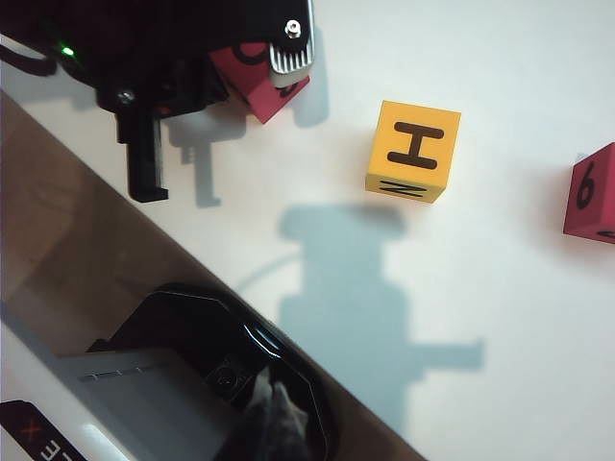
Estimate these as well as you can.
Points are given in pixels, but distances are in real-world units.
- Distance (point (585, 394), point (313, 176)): 24 centimeters.
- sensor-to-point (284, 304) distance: 31 centimeters.
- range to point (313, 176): 32 centimeters.
